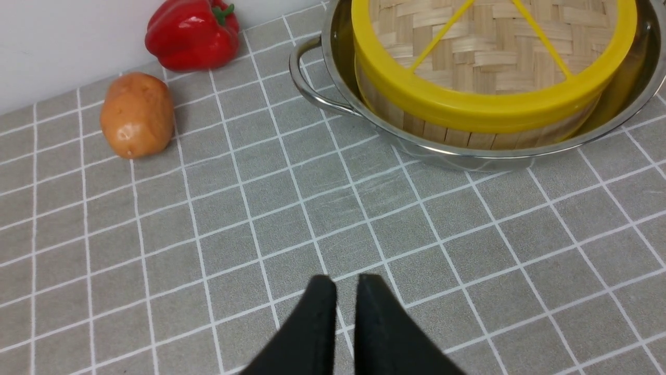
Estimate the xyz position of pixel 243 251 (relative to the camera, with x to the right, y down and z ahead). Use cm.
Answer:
(-7.7, 4.9, 39.1)

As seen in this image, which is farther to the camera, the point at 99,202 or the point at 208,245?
the point at 99,202

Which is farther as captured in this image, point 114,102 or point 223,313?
point 114,102

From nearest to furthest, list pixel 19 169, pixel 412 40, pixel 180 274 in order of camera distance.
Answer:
pixel 412 40 < pixel 180 274 < pixel 19 169

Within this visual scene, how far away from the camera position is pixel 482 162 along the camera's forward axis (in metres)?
0.349

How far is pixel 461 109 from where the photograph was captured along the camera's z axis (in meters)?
0.338

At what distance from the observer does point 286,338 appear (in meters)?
0.085

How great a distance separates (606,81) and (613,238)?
11.9 cm

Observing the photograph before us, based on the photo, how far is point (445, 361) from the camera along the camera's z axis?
0.258 ft

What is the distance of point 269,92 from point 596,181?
0.308m

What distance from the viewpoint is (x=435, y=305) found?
0.352m

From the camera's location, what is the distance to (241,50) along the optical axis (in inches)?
20.02

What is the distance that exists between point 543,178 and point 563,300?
0.340 feet

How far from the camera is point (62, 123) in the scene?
484 millimetres

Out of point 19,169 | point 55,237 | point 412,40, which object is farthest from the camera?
point 19,169

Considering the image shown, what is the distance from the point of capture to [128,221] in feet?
1.369

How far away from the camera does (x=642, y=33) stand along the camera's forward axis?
385 millimetres

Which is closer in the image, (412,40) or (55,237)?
(412,40)

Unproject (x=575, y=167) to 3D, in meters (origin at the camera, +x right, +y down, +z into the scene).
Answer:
(0.202, -0.021, 0.397)

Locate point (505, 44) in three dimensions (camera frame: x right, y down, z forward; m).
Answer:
(0.127, -0.111, 0.353)

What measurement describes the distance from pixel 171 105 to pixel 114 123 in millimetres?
56

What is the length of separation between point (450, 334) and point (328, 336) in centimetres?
27.6

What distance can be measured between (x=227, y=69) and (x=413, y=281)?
0.297 metres
